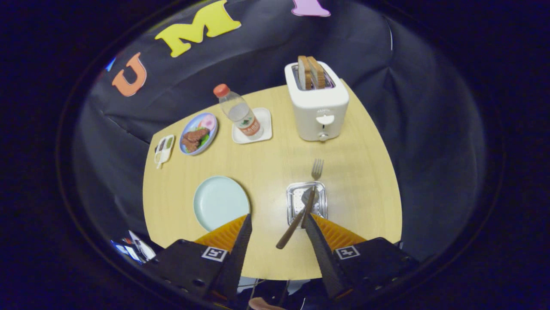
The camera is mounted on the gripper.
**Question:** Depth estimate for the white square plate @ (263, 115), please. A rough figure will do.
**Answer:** ~19 inches

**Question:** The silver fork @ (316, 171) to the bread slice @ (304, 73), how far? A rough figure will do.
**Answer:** ~11 inches

